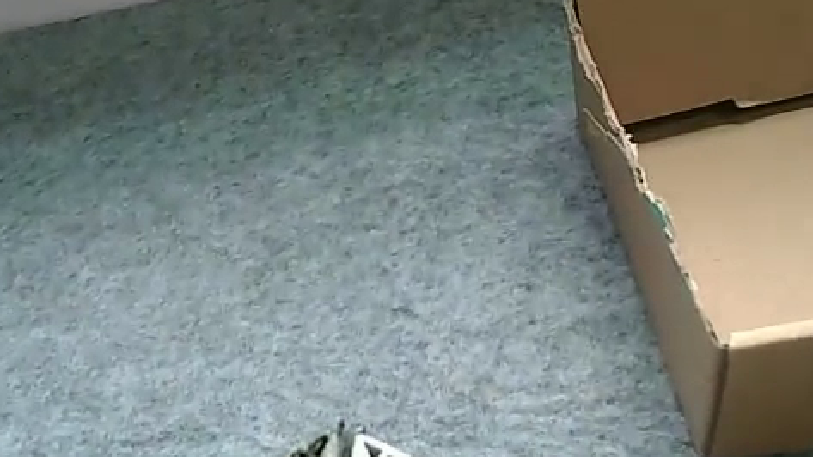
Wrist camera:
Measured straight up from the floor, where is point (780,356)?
0.047 meters

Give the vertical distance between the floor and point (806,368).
0.040 meters

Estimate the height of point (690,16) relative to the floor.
0.038 meters

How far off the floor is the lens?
0.191 meters

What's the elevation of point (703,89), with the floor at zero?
0.015 meters

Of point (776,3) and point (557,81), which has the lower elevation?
point (557,81)

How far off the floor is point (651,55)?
0.029 meters

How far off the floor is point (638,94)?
0.018 meters

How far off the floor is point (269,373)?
0.000 meters

